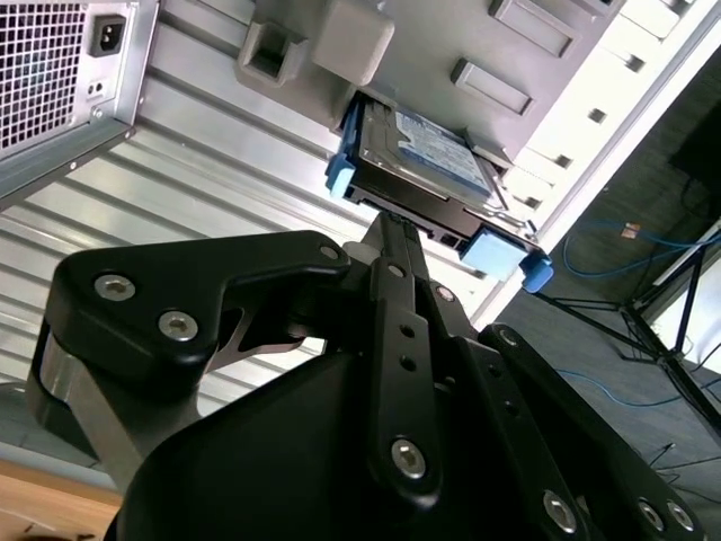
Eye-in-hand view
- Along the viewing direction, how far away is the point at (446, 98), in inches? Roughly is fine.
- about 13 in
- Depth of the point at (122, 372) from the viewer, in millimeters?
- about 71 mm
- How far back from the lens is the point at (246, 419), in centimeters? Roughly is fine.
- about 7 cm
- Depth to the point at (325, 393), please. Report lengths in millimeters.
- about 79 mm
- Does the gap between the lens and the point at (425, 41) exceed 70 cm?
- no
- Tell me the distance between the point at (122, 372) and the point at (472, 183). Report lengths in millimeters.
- about 210 mm
